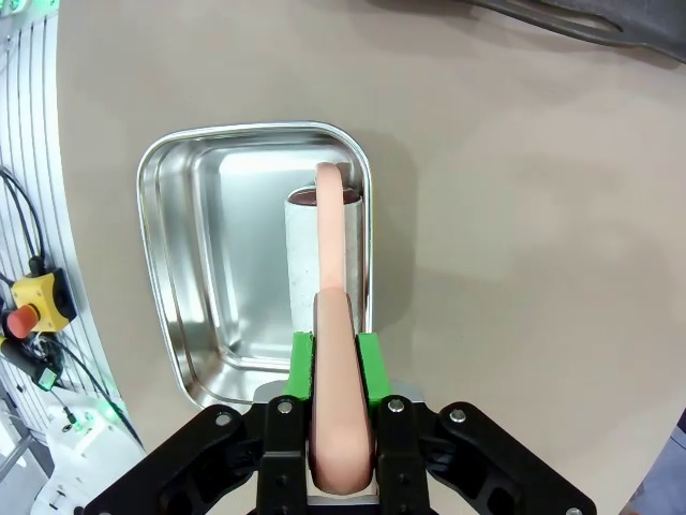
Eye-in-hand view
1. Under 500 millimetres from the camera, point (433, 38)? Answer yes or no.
yes
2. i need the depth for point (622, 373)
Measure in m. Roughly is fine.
approximately 0.27 metres
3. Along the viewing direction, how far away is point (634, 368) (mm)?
approximately 267 millimetres
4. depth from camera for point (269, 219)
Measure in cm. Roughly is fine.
approximately 25 centimetres
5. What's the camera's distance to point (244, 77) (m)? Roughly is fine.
approximately 0.22 metres
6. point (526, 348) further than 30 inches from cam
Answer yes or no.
no
